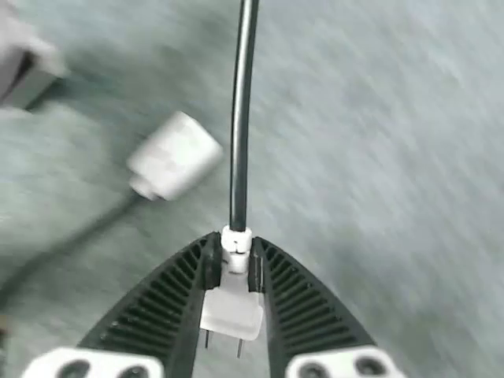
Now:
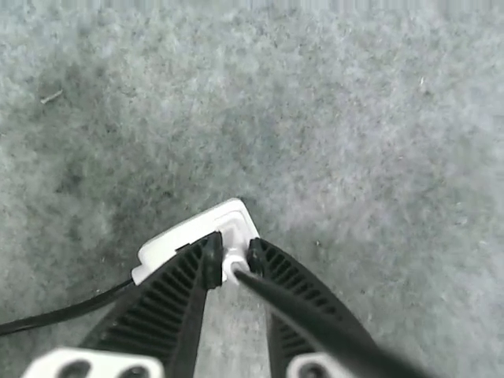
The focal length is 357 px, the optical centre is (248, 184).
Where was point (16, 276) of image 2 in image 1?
[54, 216]
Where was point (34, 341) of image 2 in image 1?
[74, 260]
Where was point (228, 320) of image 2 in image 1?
[210, 208]
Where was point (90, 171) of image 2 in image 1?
[90, 137]
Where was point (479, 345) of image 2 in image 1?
[406, 180]
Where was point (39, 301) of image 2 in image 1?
[73, 230]
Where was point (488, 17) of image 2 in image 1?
out of view
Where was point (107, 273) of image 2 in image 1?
[117, 200]
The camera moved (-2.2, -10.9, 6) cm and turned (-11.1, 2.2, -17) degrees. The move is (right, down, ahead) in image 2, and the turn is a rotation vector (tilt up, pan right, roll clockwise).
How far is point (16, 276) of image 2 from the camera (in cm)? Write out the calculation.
Same point in image 1: (54, 216)
Lens distortion: small
With the camera's turn undone = (54, 216) rotated by (11.1, -2.2, 17) degrees = (42, 85)
Parallax in y = 85 − 276 = -191 px
Pixels from centre = 85 − 184 = -99 px
Depth = (focal length × move down − pixels from centre × move ahead) / parallax = (357 × (-10.9) − (-99) × 6) / (-191) = (-3891.3 − (-594)) / (-191) = -3297.3 / (-191) = 17.3 cm
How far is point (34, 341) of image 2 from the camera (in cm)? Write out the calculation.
Same point in image 1: (74, 260)
Lens distortion: small
With the camera's turn undone = (74, 260) rotated by (11.1, -2.2, 17) degrees = (54, 135)
Parallax in y = 135 − 341 = -206 px
Pixels from centre = 135 − 184 = -49 px
Depth = (focal length × move down − pixels from centre × move ahead) / parallax = (357 × (-10.9) − (-49) × 6) / (-206) = (-3891.3 − (-294)) / (-206) = -3597.3 / (-206) = 17.5 cm
